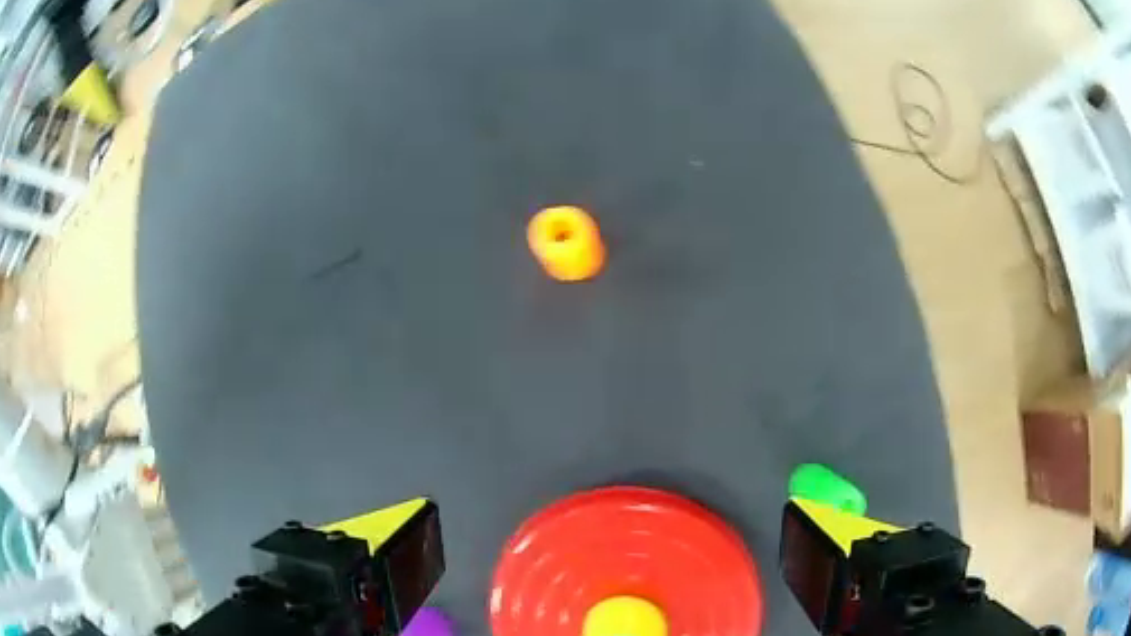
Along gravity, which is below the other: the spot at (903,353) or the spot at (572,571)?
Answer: the spot at (903,353)
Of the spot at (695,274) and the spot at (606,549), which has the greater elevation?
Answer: the spot at (606,549)
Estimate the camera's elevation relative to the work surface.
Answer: 0.286 m
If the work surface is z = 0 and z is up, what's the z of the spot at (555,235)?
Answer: 0.046 m
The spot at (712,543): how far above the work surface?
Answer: 0.023 m
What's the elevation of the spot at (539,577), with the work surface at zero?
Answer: 0.022 m
